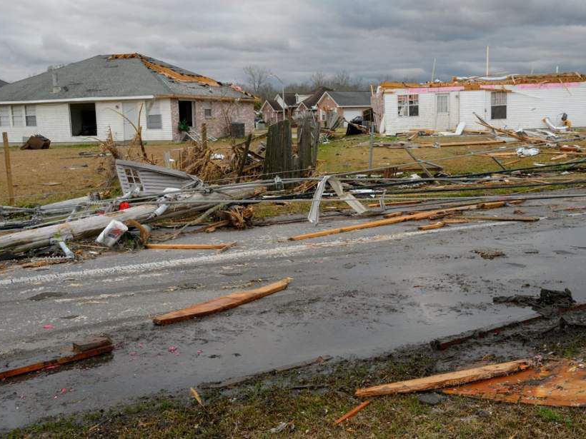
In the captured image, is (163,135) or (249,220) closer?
(249,220)

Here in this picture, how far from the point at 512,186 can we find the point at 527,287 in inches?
310

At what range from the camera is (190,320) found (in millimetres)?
5831

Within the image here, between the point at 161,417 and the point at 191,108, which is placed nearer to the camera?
the point at 161,417

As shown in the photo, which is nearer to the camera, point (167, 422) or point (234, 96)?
point (167, 422)

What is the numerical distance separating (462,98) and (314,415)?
110ft

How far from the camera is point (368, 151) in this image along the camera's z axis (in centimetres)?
2458

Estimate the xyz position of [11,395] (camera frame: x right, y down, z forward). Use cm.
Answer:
(-204, 127, 438)

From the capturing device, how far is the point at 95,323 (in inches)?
227

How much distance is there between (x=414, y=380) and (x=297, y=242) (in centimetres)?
494

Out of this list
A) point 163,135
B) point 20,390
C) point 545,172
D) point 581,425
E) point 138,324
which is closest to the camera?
point 581,425

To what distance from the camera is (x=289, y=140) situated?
1406cm

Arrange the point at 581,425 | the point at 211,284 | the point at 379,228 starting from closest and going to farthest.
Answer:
the point at 581,425
the point at 211,284
the point at 379,228

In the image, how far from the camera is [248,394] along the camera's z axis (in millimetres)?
4273

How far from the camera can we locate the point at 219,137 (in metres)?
37.0

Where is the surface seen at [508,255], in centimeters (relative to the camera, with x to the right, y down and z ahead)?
(288, 49, 802)

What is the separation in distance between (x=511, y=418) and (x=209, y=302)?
11.0ft

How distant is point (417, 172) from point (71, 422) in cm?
1351

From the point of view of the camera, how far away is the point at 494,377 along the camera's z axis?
14.1 ft

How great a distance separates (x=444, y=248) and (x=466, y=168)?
1009cm

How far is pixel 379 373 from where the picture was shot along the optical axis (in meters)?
4.54

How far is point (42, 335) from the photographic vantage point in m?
5.48

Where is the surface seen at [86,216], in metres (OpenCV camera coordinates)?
(-3.43, -0.05, 10.01)
